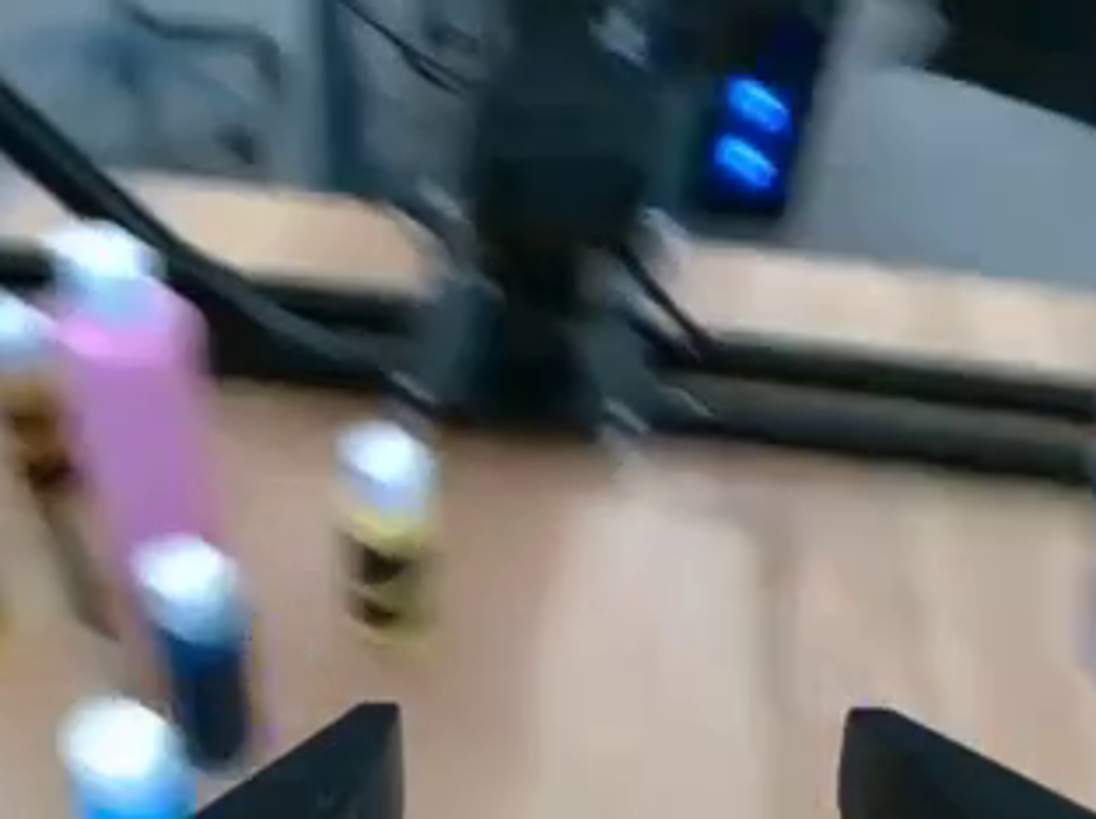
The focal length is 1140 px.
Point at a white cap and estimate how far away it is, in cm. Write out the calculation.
Position in the image: (386, 460)
Edge pixels: (388, 421), (388, 512)
Size in pixels = 512 - 421 = 91 px
Real size: about 3.5 cm
Depth = focal length * real size / size in pixels = 1140 * 3.5 / 91 = 43.8 cm
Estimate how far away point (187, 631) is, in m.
0.383
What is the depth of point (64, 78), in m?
2.557
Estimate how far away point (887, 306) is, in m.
0.695
